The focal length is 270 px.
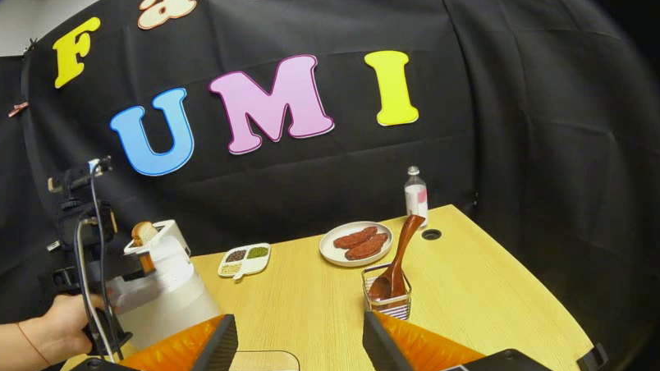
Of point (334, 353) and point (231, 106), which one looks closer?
point (334, 353)

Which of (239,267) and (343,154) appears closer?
(239,267)

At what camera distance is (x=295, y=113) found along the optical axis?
32.61 inches

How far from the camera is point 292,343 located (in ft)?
1.32

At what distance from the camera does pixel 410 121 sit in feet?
3.01

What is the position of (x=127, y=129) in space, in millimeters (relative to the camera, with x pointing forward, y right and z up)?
(706, -698, 243)

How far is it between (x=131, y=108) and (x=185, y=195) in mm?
421

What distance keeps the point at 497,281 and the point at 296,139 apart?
0.74 m

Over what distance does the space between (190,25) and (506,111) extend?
3.930ft

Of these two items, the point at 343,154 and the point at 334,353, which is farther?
the point at 343,154

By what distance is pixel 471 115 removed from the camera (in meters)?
0.96

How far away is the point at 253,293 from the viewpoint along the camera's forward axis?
0.58 meters

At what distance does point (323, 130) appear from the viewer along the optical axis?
33.96 inches

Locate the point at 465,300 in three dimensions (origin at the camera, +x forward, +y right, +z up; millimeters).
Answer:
(429, 279, -248)

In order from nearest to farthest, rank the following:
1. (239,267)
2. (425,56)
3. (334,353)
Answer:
(334,353), (239,267), (425,56)

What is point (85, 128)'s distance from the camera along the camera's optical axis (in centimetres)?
64.4

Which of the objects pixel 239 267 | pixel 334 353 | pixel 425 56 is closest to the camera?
pixel 334 353

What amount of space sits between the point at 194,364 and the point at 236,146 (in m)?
0.82

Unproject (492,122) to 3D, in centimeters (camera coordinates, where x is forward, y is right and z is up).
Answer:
(88.3, 66.1, 29.2)

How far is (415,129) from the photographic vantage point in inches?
36.55

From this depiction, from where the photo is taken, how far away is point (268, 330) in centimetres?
44.5

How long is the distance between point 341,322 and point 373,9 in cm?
111.5

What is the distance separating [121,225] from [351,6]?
50.74 inches
